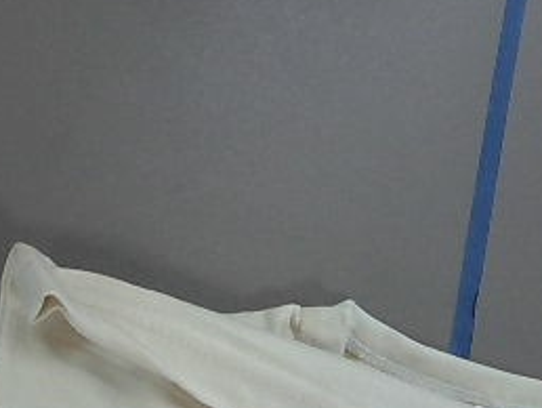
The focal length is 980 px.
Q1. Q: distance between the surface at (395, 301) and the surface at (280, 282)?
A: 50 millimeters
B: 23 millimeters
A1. A

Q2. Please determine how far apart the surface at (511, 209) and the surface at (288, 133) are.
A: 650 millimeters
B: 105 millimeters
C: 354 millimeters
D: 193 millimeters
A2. B

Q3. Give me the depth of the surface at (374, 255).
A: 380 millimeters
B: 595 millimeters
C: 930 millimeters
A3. A

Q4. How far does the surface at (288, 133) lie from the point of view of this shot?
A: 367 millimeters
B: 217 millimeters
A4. A

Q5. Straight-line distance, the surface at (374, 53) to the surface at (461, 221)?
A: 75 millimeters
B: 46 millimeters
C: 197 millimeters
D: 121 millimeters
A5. A

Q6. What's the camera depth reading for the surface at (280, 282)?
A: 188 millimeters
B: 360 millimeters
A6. B

